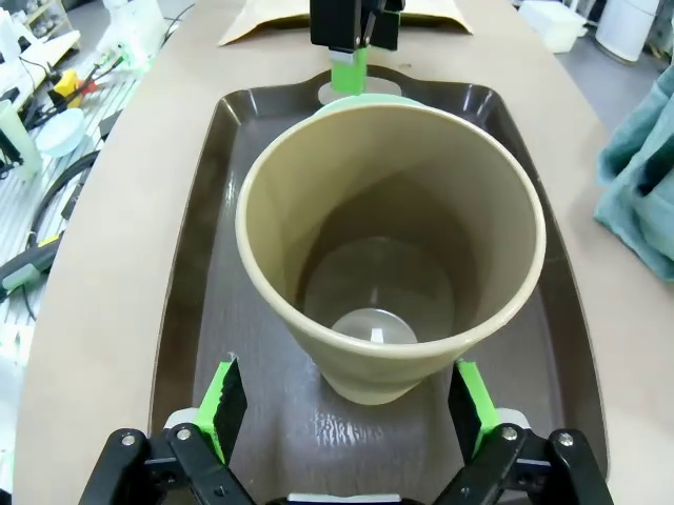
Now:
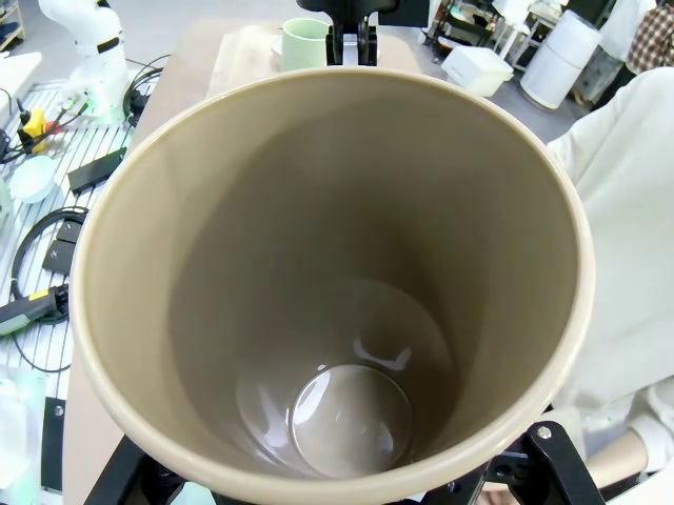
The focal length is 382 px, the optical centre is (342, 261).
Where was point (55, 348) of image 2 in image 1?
hidden
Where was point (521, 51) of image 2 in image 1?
[590, 4]
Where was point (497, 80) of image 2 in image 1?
[571, 35]
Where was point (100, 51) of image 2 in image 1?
[130, 0]
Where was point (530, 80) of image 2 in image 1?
[604, 33]
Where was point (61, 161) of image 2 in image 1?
[95, 115]
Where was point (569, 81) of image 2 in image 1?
[643, 32]
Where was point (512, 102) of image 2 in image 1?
[591, 56]
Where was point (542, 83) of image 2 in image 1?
[618, 35]
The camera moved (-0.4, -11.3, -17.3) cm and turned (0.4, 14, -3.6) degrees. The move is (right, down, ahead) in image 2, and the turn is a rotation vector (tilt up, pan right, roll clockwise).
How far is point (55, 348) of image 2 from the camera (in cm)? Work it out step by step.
Same point in image 1: hidden, so can't triangulate
Depth by eye ≈ 50.2 cm
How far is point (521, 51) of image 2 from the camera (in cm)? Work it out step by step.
Same point in image 1: (590, 4)
Lens distortion: too large to triangulate
Depth by eye ≈ 274.1 cm
